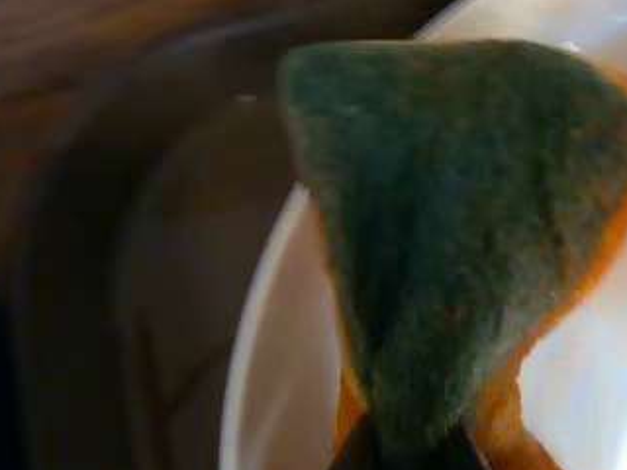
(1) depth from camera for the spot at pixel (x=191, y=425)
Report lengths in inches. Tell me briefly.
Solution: Seen from the camera, the spot at pixel (x=191, y=425) lies at a depth of 5.4 inches.
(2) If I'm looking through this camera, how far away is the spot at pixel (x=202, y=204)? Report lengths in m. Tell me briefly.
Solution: In this image, the depth of the spot at pixel (x=202, y=204) is roughly 0.141 metres.
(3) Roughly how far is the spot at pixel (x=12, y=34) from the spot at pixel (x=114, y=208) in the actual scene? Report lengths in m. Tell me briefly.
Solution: The spot at pixel (x=12, y=34) and the spot at pixel (x=114, y=208) are 0.051 metres apart.
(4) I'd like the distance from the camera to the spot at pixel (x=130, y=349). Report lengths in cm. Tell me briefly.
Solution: From the viewpoint of this photo, the spot at pixel (x=130, y=349) is 14.3 centimetres away.
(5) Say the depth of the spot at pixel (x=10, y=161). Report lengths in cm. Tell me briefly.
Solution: In this image, the depth of the spot at pixel (x=10, y=161) is roughly 15.6 centimetres.
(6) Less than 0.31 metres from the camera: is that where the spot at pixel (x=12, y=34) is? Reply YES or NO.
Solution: YES
